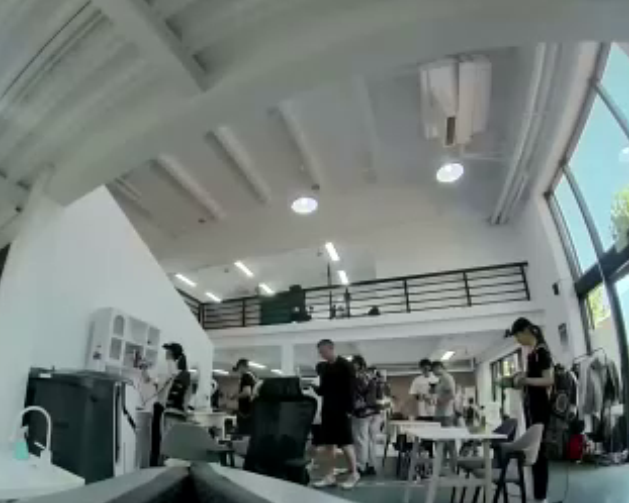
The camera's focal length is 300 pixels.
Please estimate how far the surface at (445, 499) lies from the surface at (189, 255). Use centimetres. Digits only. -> 752.7
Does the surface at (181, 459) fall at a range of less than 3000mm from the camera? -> Yes.
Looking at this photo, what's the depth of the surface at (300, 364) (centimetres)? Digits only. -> 714.9
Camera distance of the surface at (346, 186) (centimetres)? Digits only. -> 768.4
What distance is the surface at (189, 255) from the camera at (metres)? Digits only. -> 7.848
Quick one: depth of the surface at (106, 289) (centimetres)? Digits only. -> 288.6
